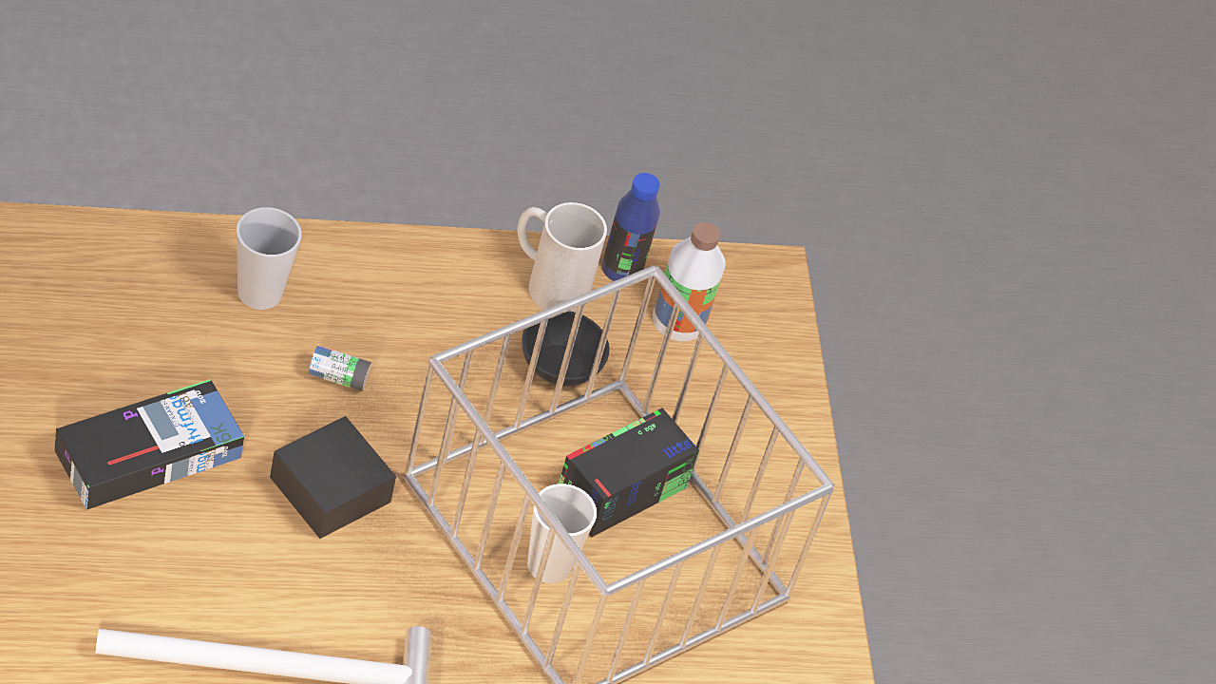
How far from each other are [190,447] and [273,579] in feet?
0.542

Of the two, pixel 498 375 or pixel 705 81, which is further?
pixel 705 81

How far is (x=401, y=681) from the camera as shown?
3181mm

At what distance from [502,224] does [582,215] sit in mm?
1337

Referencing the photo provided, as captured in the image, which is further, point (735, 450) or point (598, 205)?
point (598, 205)

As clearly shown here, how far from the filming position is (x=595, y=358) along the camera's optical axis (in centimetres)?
341.4

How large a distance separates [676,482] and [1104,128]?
2028 millimetres

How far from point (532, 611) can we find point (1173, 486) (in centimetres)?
179.3

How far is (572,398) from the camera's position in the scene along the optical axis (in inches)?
136.83

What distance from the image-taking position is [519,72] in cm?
505.3

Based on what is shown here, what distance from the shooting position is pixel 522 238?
3.552 m

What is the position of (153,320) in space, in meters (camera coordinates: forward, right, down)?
(3.438, -0.492, -0.023)

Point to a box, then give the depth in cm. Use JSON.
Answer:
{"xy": [332, 477], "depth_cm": 328.9}

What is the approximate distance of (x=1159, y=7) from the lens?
213.71 inches

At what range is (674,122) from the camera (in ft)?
16.558

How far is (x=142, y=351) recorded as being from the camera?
3409 mm

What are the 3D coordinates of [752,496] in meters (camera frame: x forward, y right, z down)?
(3.334, 0.152, 0.162)

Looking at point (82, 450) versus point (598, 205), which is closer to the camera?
point (82, 450)
